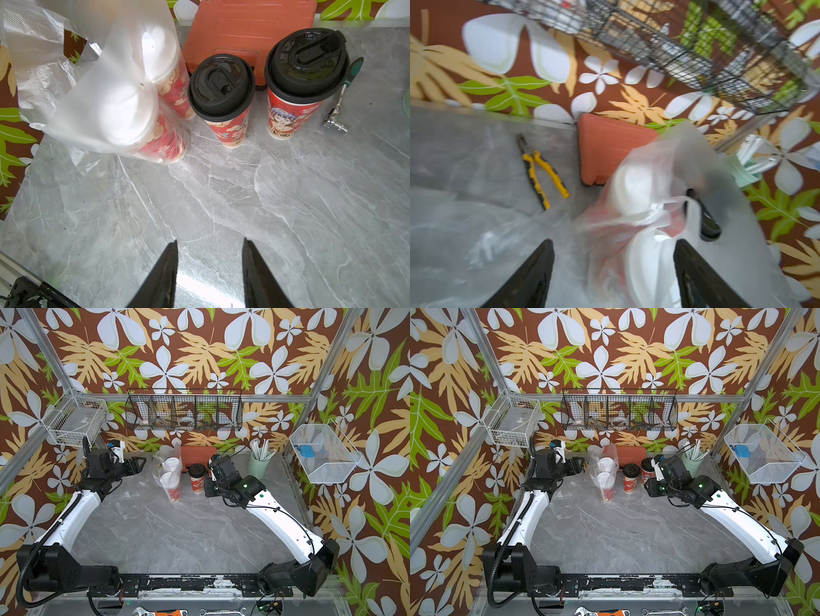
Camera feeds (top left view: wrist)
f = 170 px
In gripper terms, how much left/right and up/down until the tool tip points at the orange case located at [251, 26]?

96 mm to the right and 151 mm up

In gripper terms, how much left/right and up/down until the tool tip points at the loaded bag located at [40, 74]?

188 mm to the left and 75 mm up

960 mm forward along the gripper axis — would that still leave it short of the orange case located at [251, 26]? Answer yes or no.

no

By how much should the gripper move forward to bring its tips level with the loaded bag located at [40, 74]?

147 mm

